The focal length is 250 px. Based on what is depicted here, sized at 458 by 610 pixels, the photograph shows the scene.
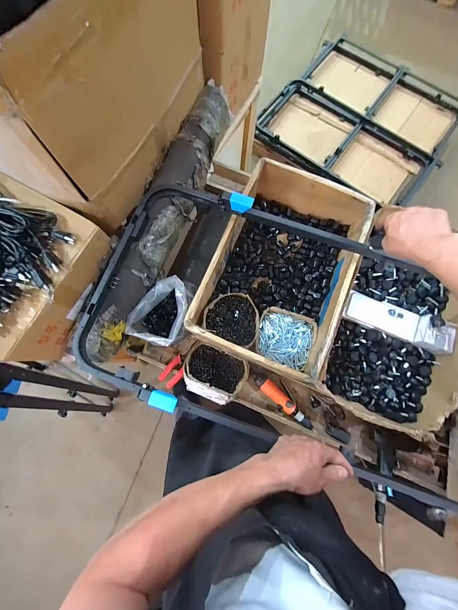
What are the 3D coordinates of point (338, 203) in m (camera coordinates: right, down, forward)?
(0.340, -0.316, 0.767)

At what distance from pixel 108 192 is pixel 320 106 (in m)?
1.781

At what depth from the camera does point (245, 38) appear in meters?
0.751

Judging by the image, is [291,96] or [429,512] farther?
[291,96]

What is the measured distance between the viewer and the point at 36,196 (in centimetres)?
56.1

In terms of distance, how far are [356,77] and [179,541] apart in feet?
8.353

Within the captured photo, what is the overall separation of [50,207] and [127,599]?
679 mm

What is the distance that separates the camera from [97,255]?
1.943 ft

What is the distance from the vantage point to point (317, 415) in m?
0.755

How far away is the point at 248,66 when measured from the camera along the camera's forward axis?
83.8cm

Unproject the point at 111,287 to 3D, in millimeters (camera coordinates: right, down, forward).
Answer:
(-273, -42, 573)

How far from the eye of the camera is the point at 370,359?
0.709 meters

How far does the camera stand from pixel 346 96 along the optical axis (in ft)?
5.434

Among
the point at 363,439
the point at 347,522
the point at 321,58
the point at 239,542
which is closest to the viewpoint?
the point at 239,542

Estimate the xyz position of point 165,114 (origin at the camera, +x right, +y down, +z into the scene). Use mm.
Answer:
(-159, -480, 620)

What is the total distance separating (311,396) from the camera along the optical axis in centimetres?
76.8

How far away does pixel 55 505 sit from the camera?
4.237ft

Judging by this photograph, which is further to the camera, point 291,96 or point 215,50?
point 291,96

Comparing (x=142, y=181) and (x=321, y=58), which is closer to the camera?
(x=142, y=181)

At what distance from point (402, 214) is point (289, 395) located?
0.563m

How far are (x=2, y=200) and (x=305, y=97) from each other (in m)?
1.895

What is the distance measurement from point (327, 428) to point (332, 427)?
17 mm

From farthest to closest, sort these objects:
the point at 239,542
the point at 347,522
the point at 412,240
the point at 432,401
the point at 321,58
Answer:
the point at 321,58, the point at 347,522, the point at 432,401, the point at 412,240, the point at 239,542
